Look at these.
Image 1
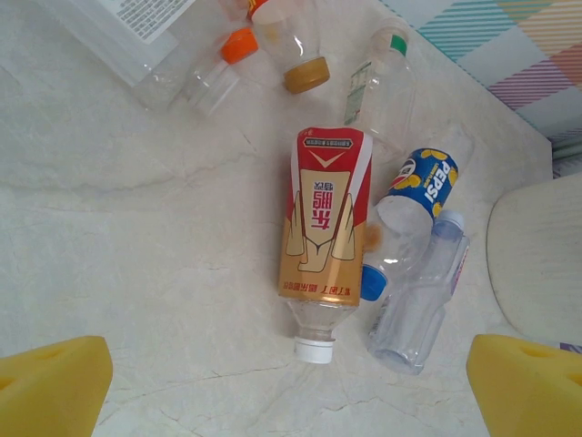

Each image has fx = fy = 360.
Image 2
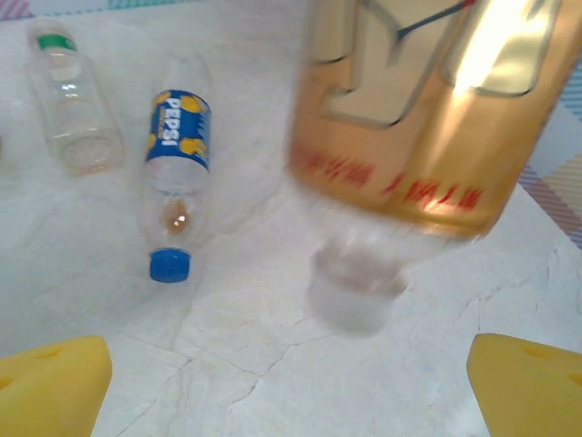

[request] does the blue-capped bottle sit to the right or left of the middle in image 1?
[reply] Right
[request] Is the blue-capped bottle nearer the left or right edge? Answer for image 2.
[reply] Left
